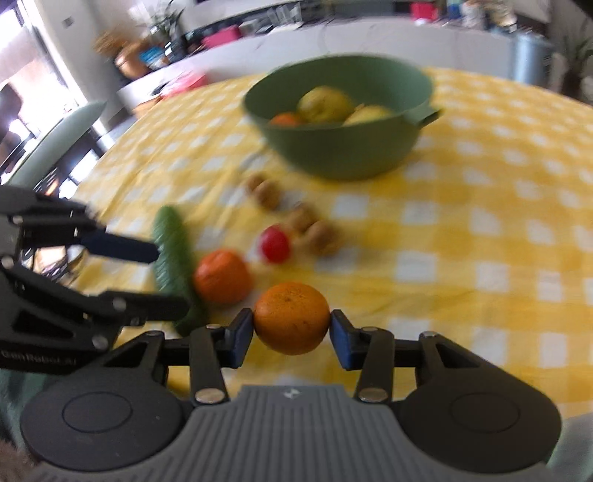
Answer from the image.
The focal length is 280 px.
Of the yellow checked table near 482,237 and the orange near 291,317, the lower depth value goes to the orange.
